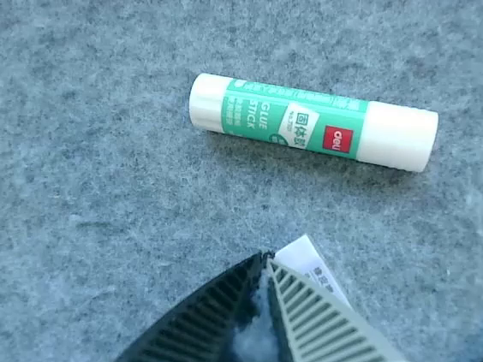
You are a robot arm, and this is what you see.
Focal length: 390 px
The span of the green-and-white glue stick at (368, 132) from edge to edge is 2 centimetres.
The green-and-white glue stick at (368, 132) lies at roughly 13 centimetres from the camera.
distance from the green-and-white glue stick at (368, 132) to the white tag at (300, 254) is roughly 5 centimetres
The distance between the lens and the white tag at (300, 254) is 14 centimetres.
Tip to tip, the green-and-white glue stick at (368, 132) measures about 8 centimetres.
